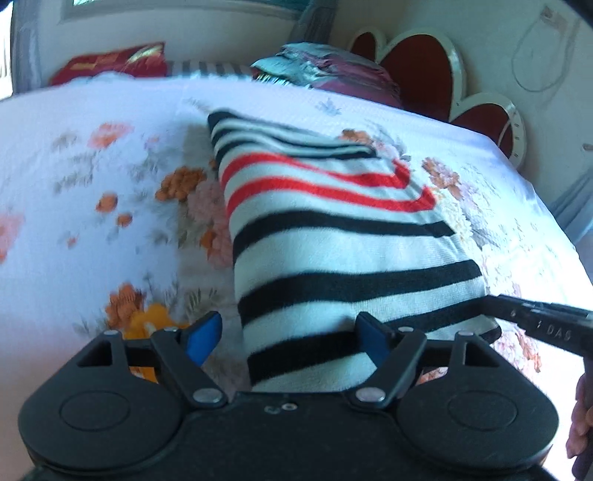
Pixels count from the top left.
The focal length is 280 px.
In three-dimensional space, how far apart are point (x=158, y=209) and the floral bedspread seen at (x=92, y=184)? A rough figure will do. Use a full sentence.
Measured in 3D, the distance from point (x=158, y=209) to the floral bedspread seen at (x=92, y=184) is 0.08 meters.
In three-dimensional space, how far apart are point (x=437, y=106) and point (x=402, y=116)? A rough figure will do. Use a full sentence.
Measured in 3D, the distance from point (x=437, y=106) to point (x=402, y=116) is 0.81 meters.
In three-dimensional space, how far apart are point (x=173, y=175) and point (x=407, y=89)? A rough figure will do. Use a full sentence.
Measured in 3D, the distance from point (x=173, y=175) to point (x=407, y=89) is 1.47 meters.
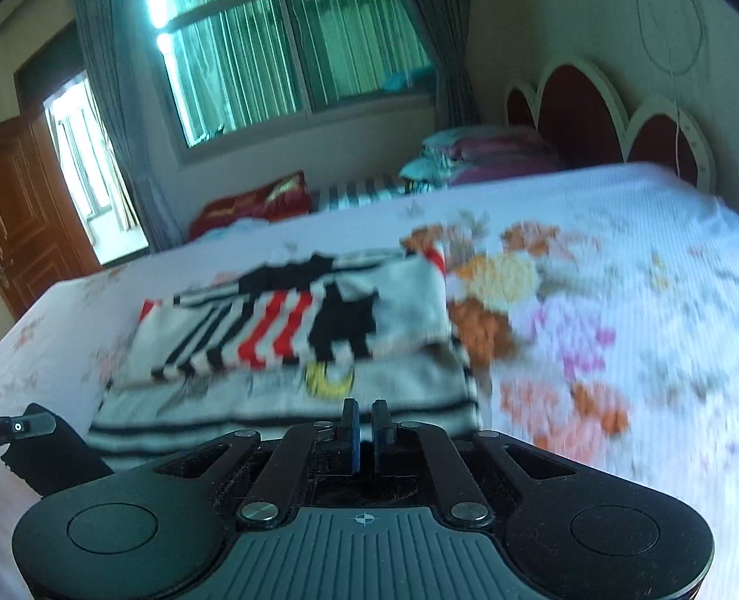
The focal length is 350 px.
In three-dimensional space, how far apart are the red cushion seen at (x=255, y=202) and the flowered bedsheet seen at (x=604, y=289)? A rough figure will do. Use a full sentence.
Measured in 3D, the distance from the red cushion seen at (x=255, y=202) to the flowered bedsheet seen at (x=604, y=289) is 1.73 meters.
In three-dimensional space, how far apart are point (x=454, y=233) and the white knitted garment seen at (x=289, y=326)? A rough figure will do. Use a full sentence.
Measured in 3D, the distance from point (x=454, y=233) to the white knitted garment seen at (x=289, y=326) is 0.31 meters.
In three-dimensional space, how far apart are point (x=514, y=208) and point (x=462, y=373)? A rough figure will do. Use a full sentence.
Measured in 3D, the distance from point (x=514, y=208) to point (x=462, y=373) is 0.42 meters.
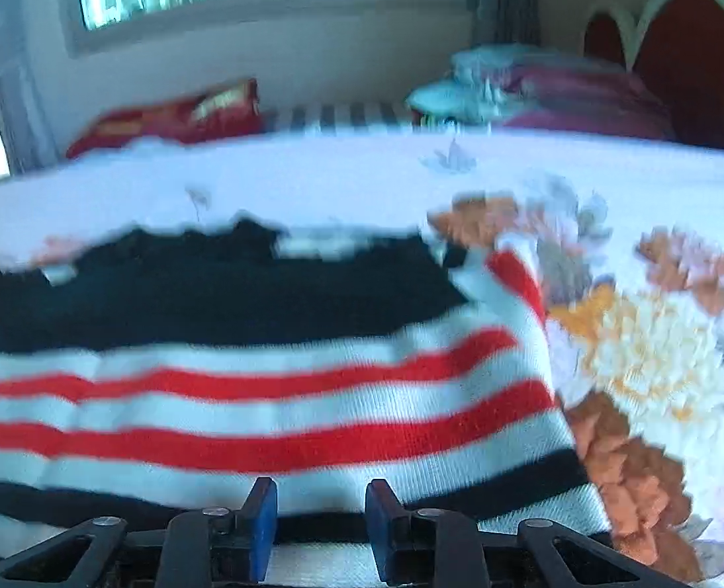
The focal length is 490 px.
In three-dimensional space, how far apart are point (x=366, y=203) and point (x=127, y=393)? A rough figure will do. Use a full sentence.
Measured in 3D, the distance from point (x=366, y=203) to point (x=127, y=393) is 0.25 meters.
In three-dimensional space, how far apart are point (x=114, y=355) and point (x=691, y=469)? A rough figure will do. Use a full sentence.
Measured in 3D, the distance from point (x=114, y=355) to point (x=691, y=469) is 0.29 meters.
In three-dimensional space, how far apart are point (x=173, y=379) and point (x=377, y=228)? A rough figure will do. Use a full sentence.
Measured in 3D, the distance from point (x=173, y=379) to point (x=377, y=228) is 0.20 meters.
